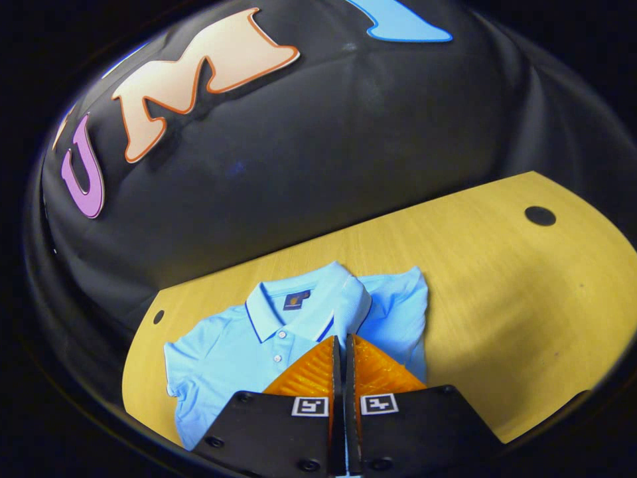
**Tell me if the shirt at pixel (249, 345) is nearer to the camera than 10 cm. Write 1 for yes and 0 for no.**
0

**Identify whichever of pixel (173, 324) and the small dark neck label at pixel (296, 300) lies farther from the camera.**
pixel (173, 324)

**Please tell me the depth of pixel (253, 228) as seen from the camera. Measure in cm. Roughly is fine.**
37

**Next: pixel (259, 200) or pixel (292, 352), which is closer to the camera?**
pixel (292, 352)

